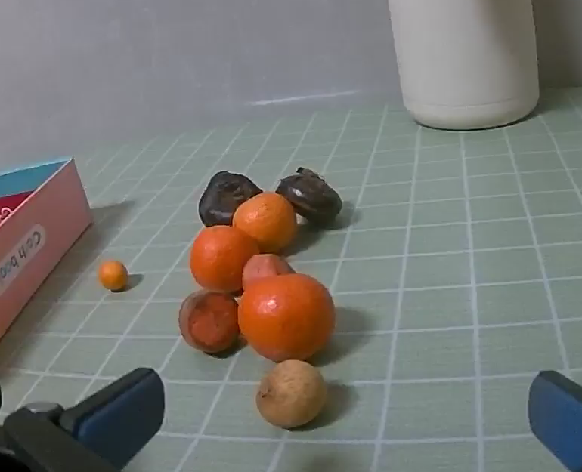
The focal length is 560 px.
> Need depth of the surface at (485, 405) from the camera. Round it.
20 centimeters
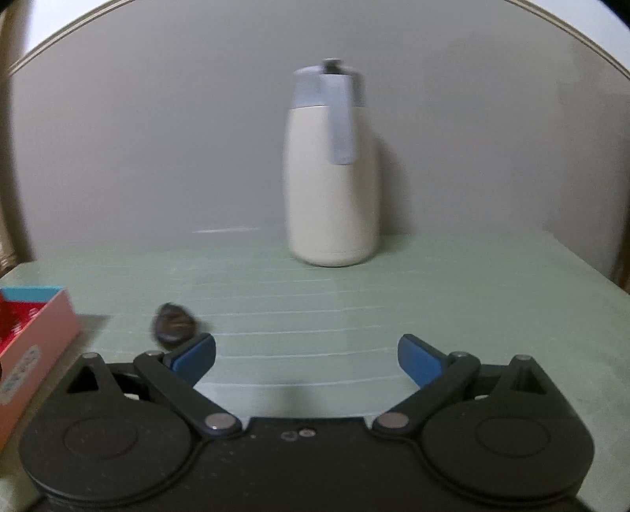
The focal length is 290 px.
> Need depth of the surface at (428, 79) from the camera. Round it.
39 centimeters
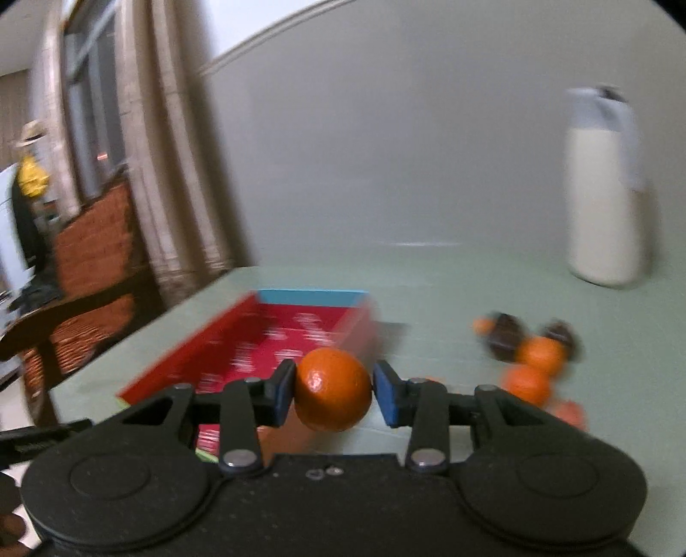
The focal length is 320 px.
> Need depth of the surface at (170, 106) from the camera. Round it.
62 centimeters
